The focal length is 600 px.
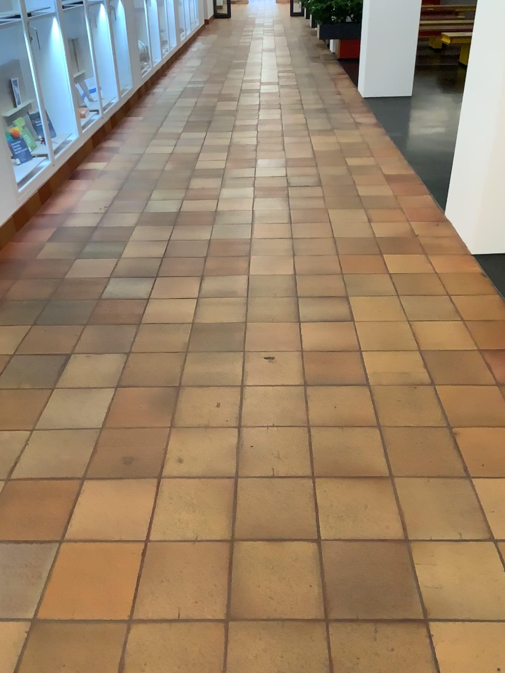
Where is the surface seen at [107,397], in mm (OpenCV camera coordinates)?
(-568, 239, 2343)

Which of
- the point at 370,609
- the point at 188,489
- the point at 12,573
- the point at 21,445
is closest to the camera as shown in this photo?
the point at 370,609

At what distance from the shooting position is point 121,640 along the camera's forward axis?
1.50m

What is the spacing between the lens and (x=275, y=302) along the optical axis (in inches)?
116

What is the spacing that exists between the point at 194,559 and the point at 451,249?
2.45m

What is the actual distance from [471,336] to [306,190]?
2.06 meters

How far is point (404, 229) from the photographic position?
12.1ft

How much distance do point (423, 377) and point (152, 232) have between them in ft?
6.79

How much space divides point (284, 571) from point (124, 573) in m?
0.44

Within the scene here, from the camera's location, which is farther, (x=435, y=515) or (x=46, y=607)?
(x=435, y=515)

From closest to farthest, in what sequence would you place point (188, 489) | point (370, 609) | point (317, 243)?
point (370, 609) < point (188, 489) < point (317, 243)

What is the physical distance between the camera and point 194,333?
2.72 metres

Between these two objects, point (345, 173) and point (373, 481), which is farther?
point (345, 173)

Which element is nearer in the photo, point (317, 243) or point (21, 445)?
point (21, 445)

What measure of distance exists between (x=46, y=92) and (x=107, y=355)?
2584 mm

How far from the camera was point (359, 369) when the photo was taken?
2.44 m

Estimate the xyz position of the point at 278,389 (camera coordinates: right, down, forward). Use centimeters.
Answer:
(10, 21, 235)

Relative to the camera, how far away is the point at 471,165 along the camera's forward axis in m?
3.14

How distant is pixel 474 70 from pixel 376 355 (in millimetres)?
1642

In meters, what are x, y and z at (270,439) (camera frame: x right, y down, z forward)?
(0.06, 0.36, 2.11)

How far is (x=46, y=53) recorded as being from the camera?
164 inches

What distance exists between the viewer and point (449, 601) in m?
1.56

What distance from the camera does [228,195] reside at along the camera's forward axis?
167 inches
